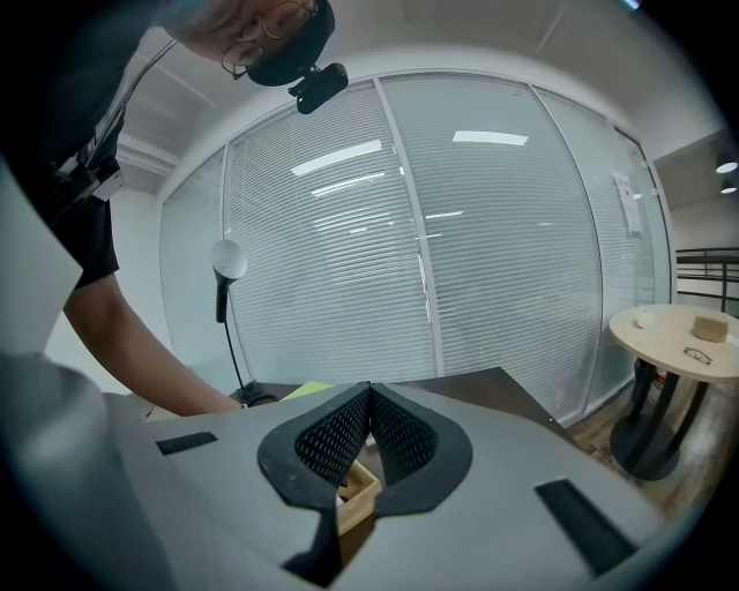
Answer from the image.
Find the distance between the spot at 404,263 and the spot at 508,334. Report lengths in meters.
0.569 meters.
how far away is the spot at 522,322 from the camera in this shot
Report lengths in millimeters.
645 millimeters.
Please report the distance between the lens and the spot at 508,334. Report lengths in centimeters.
65.9 centimeters.
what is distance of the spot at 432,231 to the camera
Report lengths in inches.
26.5 inches.
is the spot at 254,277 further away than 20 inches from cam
Yep.
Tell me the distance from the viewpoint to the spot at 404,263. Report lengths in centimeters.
70.7 centimeters.
